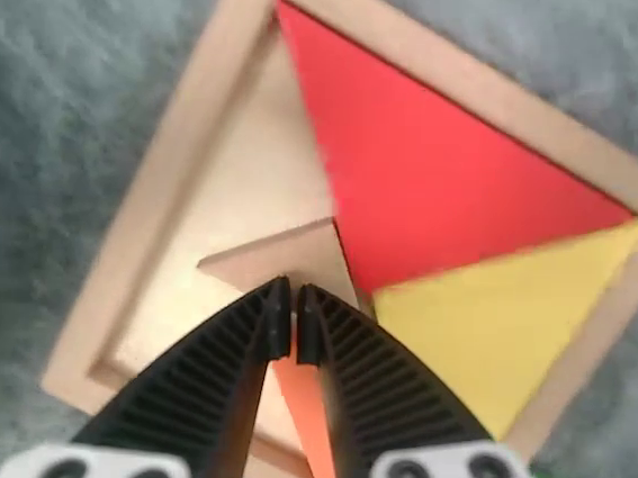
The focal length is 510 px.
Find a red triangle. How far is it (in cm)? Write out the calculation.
Position in the image: (438, 192)
Edges: (353, 278), (457, 106)
Span in pixels = √((457 - 353)² + (278 - 106)²) = 201 px
Physical span ≈ 4.7 cm
Distance = focal length × physical span / span in pixels = 510 × 4.7 / 201 = 11.9 cm
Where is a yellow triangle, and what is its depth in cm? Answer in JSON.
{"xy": [488, 323], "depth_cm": 12.5}
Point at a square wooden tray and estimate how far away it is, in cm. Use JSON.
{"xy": [190, 199], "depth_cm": 12.3}
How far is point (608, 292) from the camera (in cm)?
12.3
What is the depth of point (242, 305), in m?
0.11
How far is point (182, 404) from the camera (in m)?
0.09
